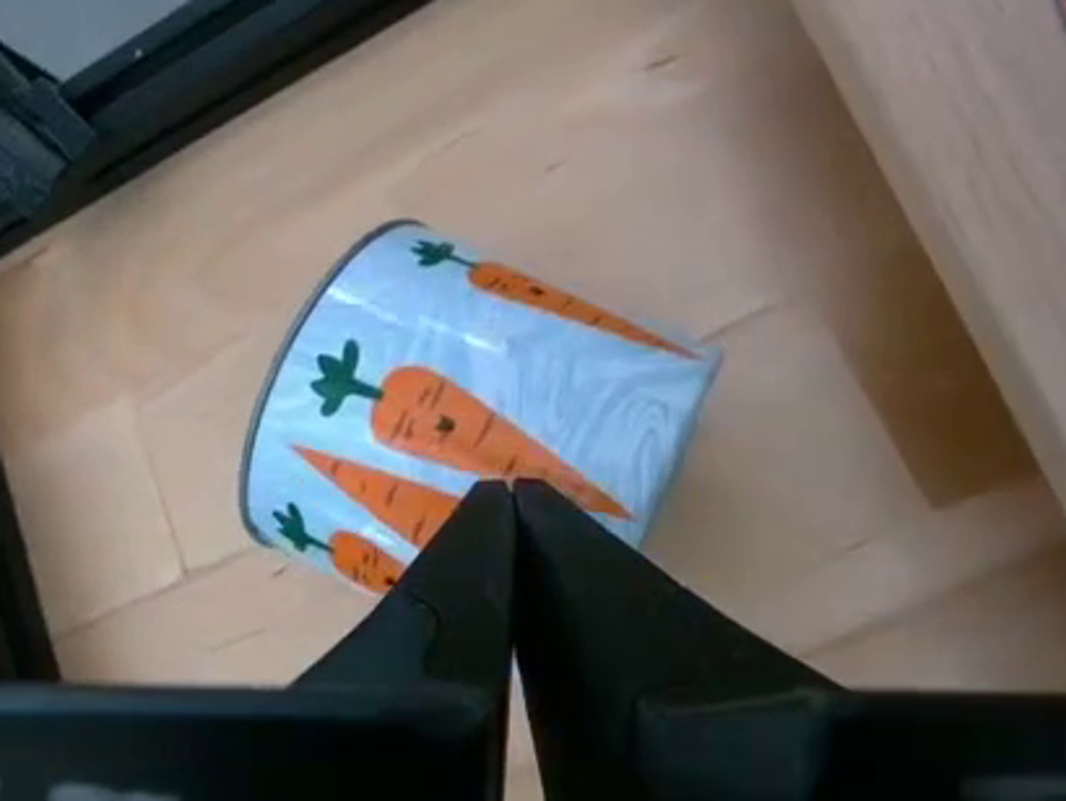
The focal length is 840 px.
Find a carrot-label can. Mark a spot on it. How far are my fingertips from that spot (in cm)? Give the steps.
Where the fingertips would meet: pixel (504, 512), depth: about 11.0 cm
Carrot-label can: pixel (456, 378), depth: about 12.2 cm
Ahead = object depth - fingertip depth = 12.2 - 11.0 = 1.2 cm
Right of the fingertips: about -0.6 cm
Down from the fingertips: about -1.7 cm
Straight-line distance = sqrt(ahead^2 + right^2 + down^2) = sqrt(1.2^2 + (-0.6)^2 + (-1.7)^2) = 2.2 cm
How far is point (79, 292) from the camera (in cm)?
22.1
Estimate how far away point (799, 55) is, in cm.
17.7
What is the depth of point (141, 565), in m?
0.204
